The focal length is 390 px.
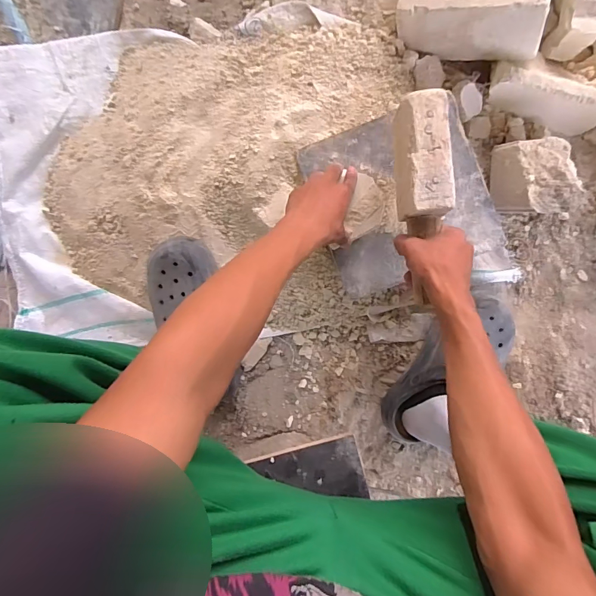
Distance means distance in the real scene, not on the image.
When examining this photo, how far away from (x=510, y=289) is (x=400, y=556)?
46.4 centimetres

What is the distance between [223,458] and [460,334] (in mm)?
286

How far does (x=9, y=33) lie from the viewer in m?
0.640

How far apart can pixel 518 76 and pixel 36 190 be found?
768mm

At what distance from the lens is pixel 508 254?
642 millimetres

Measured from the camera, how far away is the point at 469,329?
39.7 centimetres

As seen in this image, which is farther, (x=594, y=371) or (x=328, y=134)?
(x=594, y=371)

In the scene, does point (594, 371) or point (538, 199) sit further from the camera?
point (594, 371)

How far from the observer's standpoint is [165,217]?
0.604 metres

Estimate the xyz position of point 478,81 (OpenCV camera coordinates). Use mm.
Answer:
(290, -347, 628)

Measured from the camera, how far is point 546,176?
1.823ft

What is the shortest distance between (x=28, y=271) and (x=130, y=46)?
1.360ft

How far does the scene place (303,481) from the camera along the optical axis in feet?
1.772

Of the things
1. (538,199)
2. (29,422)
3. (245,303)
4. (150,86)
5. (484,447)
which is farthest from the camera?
(150,86)

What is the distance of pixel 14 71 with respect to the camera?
25.14 inches

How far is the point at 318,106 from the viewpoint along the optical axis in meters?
0.579

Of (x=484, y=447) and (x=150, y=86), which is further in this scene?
(x=150, y=86)

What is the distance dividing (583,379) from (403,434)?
1.041ft

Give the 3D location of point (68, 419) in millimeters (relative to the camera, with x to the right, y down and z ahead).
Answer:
(-145, 77, 248)

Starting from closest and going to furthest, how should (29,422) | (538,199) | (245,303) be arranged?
(29,422)
(245,303)
(538,199)

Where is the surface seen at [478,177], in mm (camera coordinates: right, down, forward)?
(265, -177, 571)

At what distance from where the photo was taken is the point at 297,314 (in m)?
0.649

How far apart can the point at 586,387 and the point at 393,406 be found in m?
0.328
